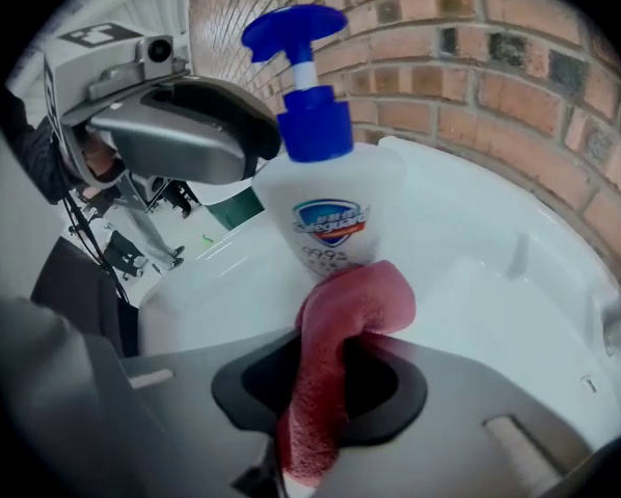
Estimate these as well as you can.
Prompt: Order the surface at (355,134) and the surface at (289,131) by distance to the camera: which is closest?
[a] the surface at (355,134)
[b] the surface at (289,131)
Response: b

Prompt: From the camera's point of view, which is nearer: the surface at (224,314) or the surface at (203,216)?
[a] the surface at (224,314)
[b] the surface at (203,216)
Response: a

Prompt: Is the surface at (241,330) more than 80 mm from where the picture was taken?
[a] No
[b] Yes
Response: b

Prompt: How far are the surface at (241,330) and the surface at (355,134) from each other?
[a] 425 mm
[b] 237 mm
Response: a

